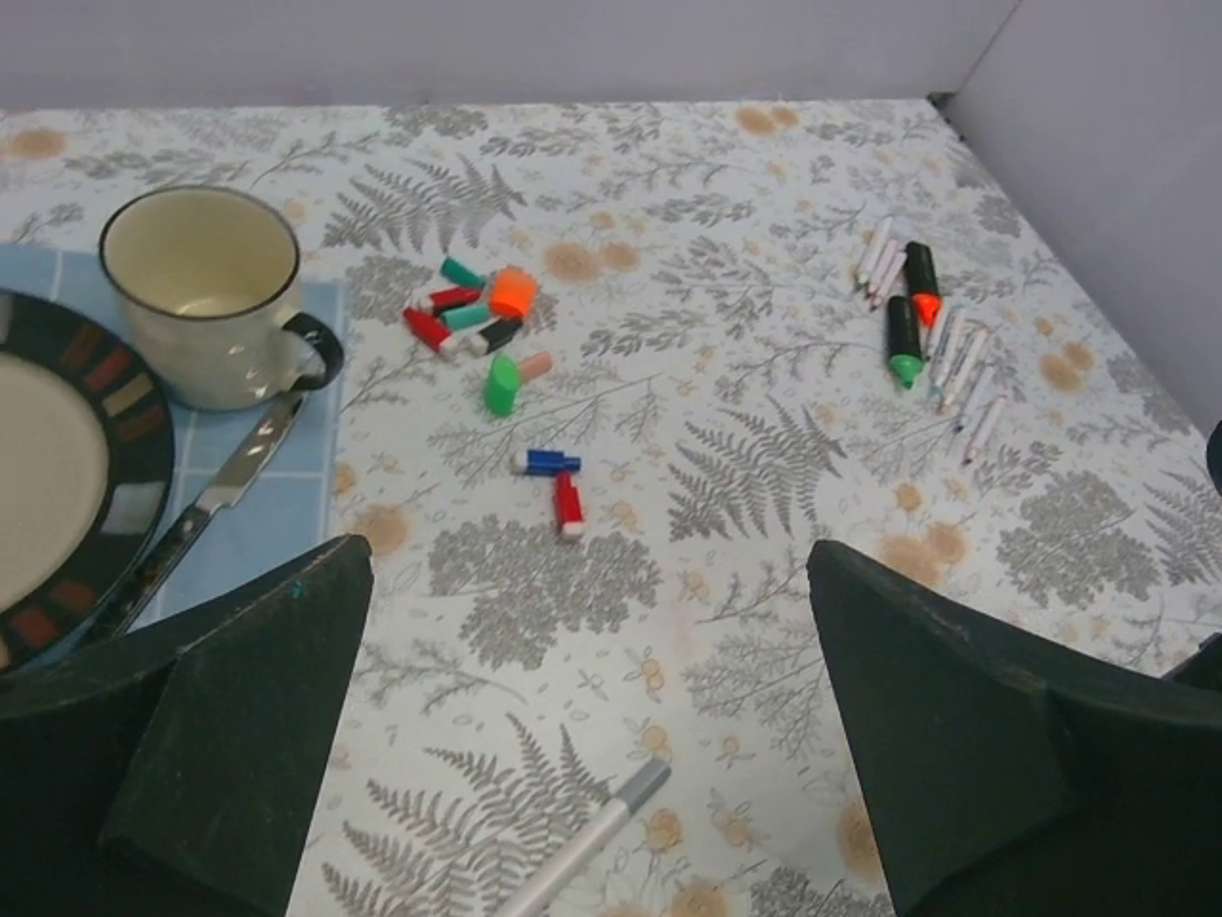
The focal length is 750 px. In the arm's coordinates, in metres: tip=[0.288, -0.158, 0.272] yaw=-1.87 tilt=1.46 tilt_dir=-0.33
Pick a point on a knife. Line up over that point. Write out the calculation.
Knife: at (226, 488)
Where the gripper would land: (443, 784)
Offset right in the image ~ -0.130 m
Offset up in the image ~ 0.138 m
Image right, in the arm's axes = (cos(yaw), sin(yaw)) = (cos(-1.87), sin(-1.87)) = (-0.295, -0.956)
Image up, in the arm's axes = (-sin(yaw), cos(yaw)) = (0.956, -0.295)
Move = offset right * image right + offset up * image up = -0.130 * (-0.295, -0.956) + 0.138 * (0.956, -0.295) = (0.170, 0.084) m
New position = tip + move = (0.288, -0.158) + (0.170, 0.084) = (0.458, -0.074) m
Distance to move = sqrt(0.170**2 + 0.084**2) = 0.190 m
Lined up already (within 0.02 m)? 0.190 >= 0.02, so no
